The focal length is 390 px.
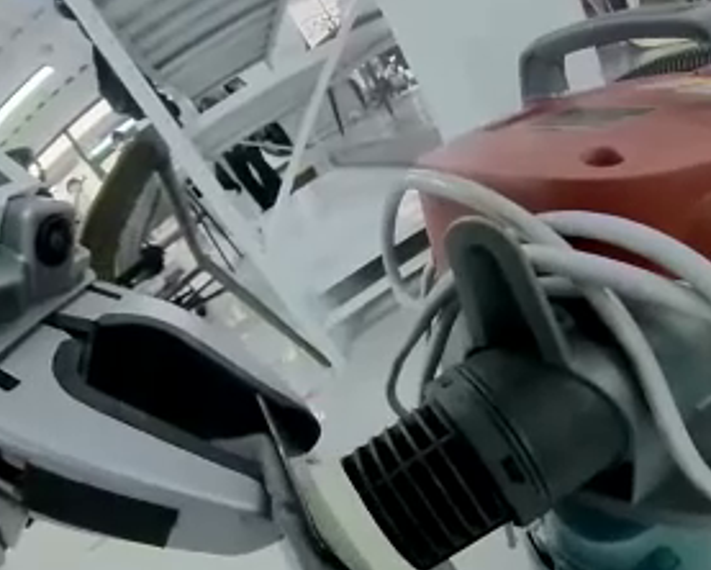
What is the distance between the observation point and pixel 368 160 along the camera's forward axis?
2.01m

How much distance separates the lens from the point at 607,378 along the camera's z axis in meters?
0.10

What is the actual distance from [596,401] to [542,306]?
0.03 meters

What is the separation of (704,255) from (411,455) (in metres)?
0.10

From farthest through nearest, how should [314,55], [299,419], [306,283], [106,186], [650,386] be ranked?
[306,283] → [314,55] → [106,186] → [299,419] → [650,386]

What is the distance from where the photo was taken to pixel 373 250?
921 mm

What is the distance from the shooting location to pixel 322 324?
0.89 meters

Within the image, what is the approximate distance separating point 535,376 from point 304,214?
166.1 centimetres

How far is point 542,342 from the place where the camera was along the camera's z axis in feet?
0.34

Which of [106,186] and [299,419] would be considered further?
[106,186]

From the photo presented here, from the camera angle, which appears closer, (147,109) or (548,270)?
(548,270)

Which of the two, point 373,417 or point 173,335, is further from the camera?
point 373,417

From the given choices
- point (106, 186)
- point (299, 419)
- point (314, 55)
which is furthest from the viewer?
point (314, 55)

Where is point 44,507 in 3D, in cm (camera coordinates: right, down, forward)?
(-7.3, 4.4, 6.6)

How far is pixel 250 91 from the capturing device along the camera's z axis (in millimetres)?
776

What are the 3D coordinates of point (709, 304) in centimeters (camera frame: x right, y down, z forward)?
(8.4, -0.1, 7.4)

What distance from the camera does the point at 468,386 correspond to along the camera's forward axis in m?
0.11

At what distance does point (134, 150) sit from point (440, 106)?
568mm

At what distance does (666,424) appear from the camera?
8.5 cm

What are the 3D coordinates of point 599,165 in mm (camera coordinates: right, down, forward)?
(74, -41, 111)

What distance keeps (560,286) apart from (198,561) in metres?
0.84

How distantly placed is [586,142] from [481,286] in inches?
2.69

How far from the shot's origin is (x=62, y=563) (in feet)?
2.85
